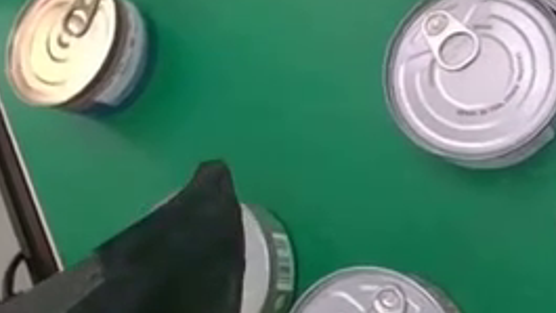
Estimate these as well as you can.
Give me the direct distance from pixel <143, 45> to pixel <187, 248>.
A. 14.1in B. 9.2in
A
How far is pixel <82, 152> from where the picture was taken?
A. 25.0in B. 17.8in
B
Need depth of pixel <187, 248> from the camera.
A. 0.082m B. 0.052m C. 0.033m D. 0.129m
A
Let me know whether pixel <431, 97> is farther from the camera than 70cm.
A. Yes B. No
B
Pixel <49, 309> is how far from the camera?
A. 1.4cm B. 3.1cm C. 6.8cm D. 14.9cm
C
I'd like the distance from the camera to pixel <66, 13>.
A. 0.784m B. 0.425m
B
